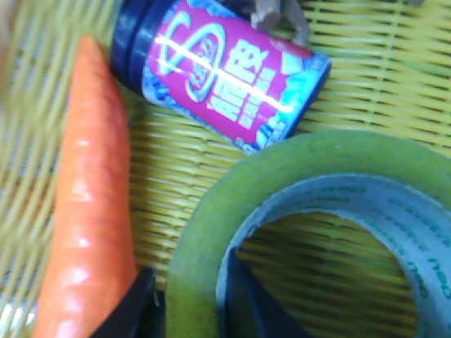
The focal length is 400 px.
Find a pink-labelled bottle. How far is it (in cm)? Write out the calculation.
Location: (195, 59)
Endpoints: (117, 21), (303, 112)
Size in pixels = √((303 − 117)² + (112 − 21)²) = 207 px
Actual size ≈ 8.1 cm
Distance from the camera = focal length × actual size / size in pixels = 400 × 8.1 / 207 = 15.7 cm
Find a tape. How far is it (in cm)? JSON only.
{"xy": [384, 183], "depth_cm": 11.6}
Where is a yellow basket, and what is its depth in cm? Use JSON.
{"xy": [388, 86], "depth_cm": 18.0}
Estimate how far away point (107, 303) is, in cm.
13.9
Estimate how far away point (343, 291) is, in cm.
17.2
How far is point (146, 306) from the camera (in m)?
0.09
